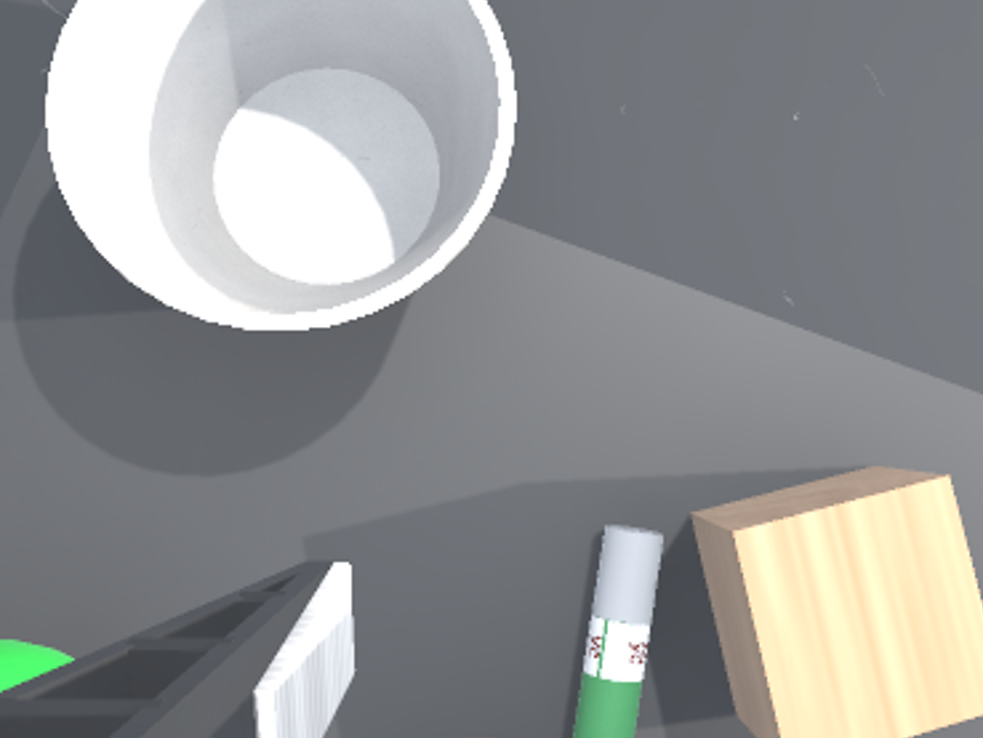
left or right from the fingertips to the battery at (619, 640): left
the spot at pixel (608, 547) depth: 29.2 centimeters
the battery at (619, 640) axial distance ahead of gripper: 13.1 centimeters
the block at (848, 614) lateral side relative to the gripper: right
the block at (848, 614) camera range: 26.0 centimeters
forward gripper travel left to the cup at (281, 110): 16.7 centimeters
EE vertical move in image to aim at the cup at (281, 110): up
